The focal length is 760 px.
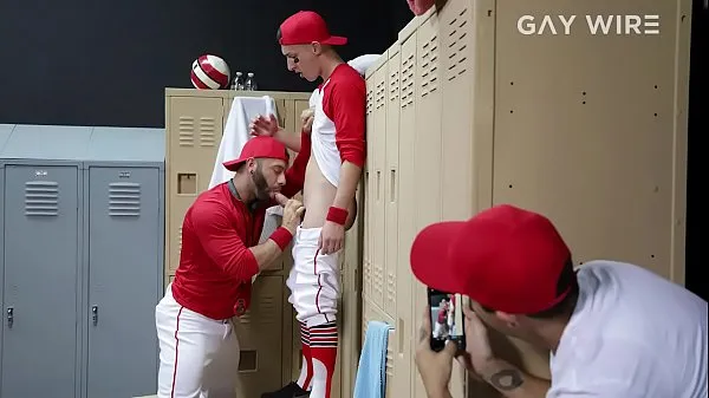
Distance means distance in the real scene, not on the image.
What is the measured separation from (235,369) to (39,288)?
4.94 ft

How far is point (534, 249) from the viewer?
128cm

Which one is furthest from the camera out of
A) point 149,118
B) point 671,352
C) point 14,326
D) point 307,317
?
point 149,118

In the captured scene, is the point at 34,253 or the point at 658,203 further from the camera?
the point at 34,253

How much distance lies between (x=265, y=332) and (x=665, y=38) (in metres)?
2.55

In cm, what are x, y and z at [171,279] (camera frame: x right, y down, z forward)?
(-92, 40, 380)

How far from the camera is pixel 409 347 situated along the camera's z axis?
2305 millimetres

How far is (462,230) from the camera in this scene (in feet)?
4.43

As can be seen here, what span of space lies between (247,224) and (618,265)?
6.20 ft

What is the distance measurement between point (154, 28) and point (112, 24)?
0.25 m

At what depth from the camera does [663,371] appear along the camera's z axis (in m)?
1.21

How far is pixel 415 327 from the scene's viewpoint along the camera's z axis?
2225 millimetres

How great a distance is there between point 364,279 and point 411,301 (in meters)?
0.76

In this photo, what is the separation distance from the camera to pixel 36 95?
15.5 ft

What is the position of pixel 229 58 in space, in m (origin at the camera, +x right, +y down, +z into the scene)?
(-0.81, -0.91, 4.89)

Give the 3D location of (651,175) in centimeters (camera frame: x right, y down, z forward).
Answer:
(70, -6, 178)

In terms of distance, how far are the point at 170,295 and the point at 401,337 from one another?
46.9 inches

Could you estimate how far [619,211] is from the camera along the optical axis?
5.80ft

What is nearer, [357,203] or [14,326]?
[357,203]

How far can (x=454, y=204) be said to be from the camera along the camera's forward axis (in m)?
1.88

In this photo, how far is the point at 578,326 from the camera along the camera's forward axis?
4.21 ft

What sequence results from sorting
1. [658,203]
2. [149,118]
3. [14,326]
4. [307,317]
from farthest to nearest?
1. [149,118]
2. [14,326]
3. [307,317]
4. [658,203]

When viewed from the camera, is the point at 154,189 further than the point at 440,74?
Yes
